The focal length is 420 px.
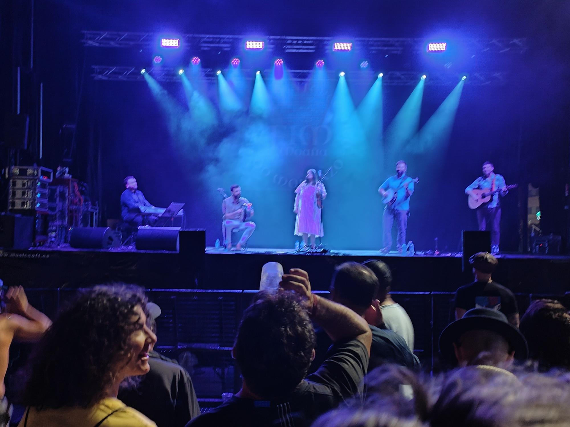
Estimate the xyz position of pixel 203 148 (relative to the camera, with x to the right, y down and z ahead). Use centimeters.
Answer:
(-229, -183, 1191)

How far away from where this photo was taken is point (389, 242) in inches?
366

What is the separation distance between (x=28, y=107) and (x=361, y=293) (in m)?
8.62

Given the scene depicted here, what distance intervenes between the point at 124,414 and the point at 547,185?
11.3 meters

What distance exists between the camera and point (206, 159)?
11938 millimetres

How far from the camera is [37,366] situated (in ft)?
3.98

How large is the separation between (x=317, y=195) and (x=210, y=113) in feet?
13.8

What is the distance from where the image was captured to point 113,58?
10859mm

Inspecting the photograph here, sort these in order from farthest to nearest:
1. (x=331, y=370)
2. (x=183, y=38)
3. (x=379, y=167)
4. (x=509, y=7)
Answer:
(x=379, y=167), (x=183, y=38), (x=509, y=7), (x=331, y=370)

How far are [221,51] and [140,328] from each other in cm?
1008

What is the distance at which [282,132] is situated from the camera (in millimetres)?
11680

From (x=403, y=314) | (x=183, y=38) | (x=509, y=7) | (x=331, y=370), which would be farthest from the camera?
(x=183, y=38)

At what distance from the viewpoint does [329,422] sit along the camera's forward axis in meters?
0.48

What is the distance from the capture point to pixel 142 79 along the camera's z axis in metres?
11.2

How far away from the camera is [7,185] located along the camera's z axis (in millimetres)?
7004

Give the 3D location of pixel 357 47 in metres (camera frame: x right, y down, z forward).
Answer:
(1.74, -4.02, 10.21)

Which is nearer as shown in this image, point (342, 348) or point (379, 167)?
point (342, 348)

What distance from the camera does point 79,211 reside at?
31.1 feet

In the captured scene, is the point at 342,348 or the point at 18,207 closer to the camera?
the point at 342,348

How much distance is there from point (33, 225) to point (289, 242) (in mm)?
6683

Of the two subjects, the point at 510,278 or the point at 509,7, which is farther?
the point at 509,7

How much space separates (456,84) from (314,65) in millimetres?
3758

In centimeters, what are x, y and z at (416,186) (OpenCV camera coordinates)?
(362, -73, 1163)
